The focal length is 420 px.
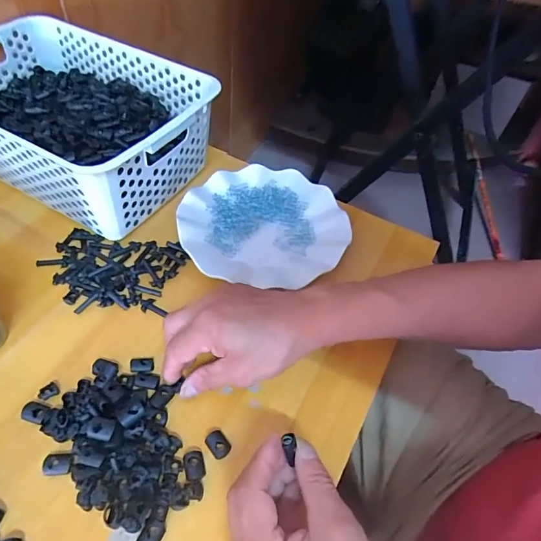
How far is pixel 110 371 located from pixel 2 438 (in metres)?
0.09

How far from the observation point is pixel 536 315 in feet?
1.18

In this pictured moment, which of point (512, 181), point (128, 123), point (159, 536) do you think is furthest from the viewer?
point (512, 181)

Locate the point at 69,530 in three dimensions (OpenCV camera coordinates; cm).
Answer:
(-14.2, 18.4, 29.7)

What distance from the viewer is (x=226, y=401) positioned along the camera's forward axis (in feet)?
1.18

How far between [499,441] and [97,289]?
0.42 meters

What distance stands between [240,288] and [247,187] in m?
0.19

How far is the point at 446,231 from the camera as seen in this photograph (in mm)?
1362

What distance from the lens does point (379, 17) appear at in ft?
3.10

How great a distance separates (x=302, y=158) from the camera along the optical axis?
142.3cm

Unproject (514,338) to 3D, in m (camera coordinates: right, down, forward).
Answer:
(0.212, 0.059, 0.377)

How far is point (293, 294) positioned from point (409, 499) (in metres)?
0.24

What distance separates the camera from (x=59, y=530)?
29.7 centimetres

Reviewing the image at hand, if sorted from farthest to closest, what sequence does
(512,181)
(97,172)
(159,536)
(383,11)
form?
1. (512,181)
2. (383,11)
3. (97,172)
4. (159,536)

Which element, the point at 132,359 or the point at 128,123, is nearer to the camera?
the point at 132,359

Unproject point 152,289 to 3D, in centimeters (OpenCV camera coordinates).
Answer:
(-12.0, 1.9, 42.6)

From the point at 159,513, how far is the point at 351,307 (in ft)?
0.68

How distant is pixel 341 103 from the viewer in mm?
1298

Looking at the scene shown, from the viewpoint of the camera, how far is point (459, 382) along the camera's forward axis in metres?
0.46

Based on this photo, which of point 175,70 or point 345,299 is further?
point 175,70

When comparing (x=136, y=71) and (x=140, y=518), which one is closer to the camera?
(x=140, y=518)

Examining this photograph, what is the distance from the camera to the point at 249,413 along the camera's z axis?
0.36m

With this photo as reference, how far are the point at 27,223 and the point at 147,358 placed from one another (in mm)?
228
